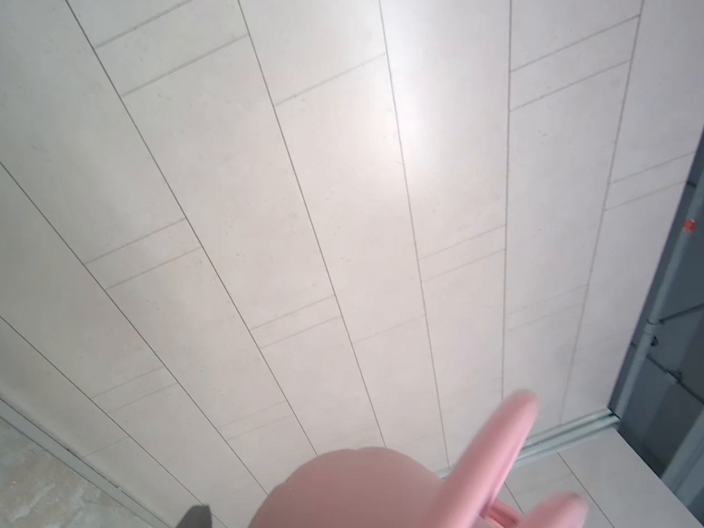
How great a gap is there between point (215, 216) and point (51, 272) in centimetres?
19.8

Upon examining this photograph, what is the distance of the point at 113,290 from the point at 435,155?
0.41 m

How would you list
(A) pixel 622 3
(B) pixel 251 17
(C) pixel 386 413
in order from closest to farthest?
(B) pixel 251 17, (A) pixel 622 3, (C) pixel 386 413

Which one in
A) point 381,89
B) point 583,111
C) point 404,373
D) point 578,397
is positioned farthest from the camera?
point 578,397

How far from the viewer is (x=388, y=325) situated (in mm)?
581

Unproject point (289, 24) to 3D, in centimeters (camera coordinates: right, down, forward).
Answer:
(-6.0, -20.0, 36.0)

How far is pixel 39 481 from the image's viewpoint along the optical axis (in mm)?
416

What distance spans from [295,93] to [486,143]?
229 millimetres

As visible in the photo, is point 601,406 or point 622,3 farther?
point 601,406

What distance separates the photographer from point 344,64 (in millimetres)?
391

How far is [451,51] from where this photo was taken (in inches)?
16.45

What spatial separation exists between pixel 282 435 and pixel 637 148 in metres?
0.64

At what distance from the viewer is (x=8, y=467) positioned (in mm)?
384

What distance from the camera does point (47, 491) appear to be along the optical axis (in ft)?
1.39

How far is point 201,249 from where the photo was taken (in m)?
0.43

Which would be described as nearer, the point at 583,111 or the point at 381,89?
the point at 381,89

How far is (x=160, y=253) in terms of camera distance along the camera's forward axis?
0.42 meters

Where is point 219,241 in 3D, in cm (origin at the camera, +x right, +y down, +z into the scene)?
(-16.0, -2.4, 43.5)

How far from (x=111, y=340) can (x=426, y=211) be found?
1.443 feet

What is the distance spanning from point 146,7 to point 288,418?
1.817 ft

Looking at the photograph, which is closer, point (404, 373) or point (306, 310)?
point (306, 310)

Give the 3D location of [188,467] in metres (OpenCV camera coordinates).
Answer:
(-0.298, 0.347, 0.615)

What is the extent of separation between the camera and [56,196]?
35.6cm
